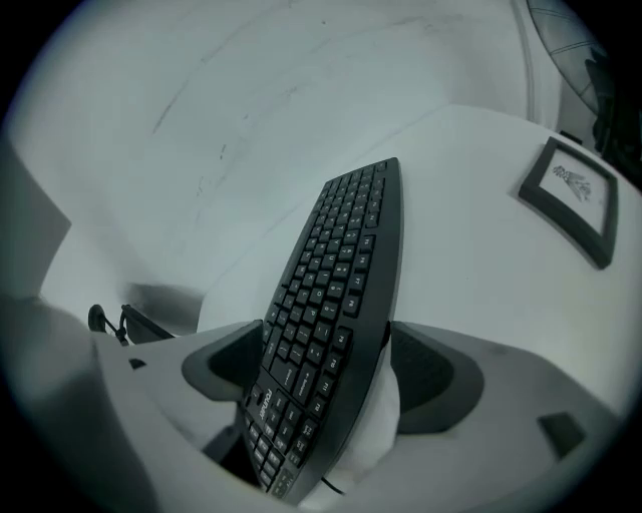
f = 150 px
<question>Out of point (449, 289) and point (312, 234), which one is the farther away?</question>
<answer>point (312, 234)</answer>
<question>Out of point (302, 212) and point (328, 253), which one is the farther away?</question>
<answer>point (302, 212)</answer>
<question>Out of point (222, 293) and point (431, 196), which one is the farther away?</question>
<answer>point (222, 293)</answer>
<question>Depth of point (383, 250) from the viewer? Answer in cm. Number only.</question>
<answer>12.2</answer>
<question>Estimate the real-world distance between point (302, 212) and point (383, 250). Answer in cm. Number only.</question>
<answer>19.9</answer>
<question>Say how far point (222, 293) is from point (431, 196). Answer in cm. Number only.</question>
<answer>48.1</answer>
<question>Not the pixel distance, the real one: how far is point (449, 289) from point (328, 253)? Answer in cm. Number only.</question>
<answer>10.9</answer>
